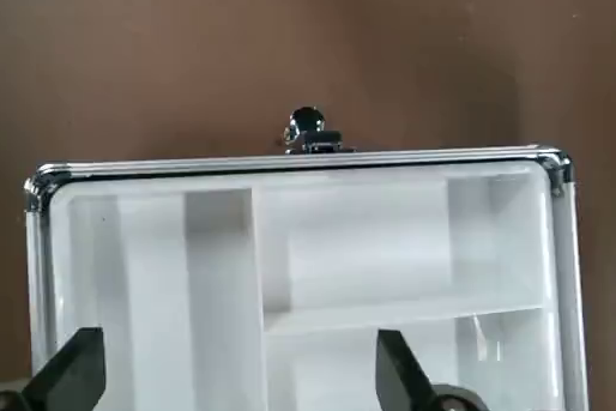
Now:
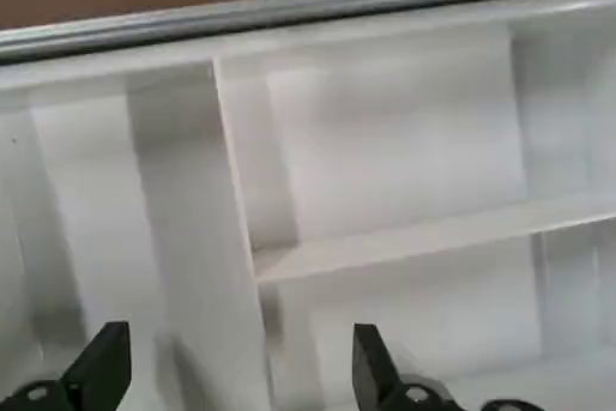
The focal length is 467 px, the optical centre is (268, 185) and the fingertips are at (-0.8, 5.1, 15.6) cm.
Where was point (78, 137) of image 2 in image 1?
[148, 223]
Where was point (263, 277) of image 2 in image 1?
[269, 332]
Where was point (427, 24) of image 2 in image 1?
[396, 175]
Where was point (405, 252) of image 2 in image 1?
[368, 322]
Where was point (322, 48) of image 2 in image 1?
[327, 184]
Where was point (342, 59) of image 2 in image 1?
[339, 191]
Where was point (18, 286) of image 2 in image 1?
[93, 315]
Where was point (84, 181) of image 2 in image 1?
[147, 253]
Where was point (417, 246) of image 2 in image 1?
[374, 320]
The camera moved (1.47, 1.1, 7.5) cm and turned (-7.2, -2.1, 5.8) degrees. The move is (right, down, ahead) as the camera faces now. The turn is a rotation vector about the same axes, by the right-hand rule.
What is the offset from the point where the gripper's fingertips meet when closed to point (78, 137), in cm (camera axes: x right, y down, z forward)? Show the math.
Match in image 1: (148, 223)
Lens distortion: small
With the camera's turn undone = (148, 223) rotated by (7.2, 2.1, -5.8) degrees = (168, 175)
Parallax in x = 168 - 78 = 90 px
Pixels from centre = 168 - 268 = -100 px
Depth = (focal length * move right - pixels from centre * move ahead) / parallax = (467 * 1.47 - (-100) * 7.5) / 90 = (686.49 - (-750)) / 90 = 1436.49 / 90 = 16.0 cm
Right of the camera = (x - centre x) * depth / focal length = (78 - 268) * 16.0 / 467 = -6.5 cm
Down from the camera = (y - centre y) * depth / focal length = (137 - 185) * 16.0 / 467 = -1.6 cm
From the fingertips = (right, down, depth) - fingertips = (-6.5, -1.6, 16.0) - (-0.8, 5.1, 15.6) = (-5.7, -6.7, 0.4) cm
Between the fingers? no
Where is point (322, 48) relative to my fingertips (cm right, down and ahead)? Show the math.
Match in image 1: (327, 184)
Lens distortion: small
With the camera's turn undone = (327, 184) rotated by (7.2, 2.1, -5.8) degrees = (342, 118)
Parallax in y = 118 - 48 = 70 px
Pixels from centre = 118 - 185 = -67 px
Depth = (focal length * move down - pixels from centre * move ahead) / parallax = (467 * 1.1 - (-67) * 7.5) / 70 = (513.7 - (-502.5)) / 70 = 1016.2 / 70 = 14.5 cm
Right of the camera = (x - centre x) * depth / focal length = (322 - 268) * 14.5 / 467 = 1.7 cm
Down from the camera = (y - centre y) * depth / focal length = (48 - 185) * 14.5 / 467 = -4.3 cm
From the fingertips = (right, down, depth) - fingertips = (1.7, -4.3, 14.5) - (-0.8, 5.1, 15.6) = (2.5, -9.4, -1.1) cm
Between the fingers? no
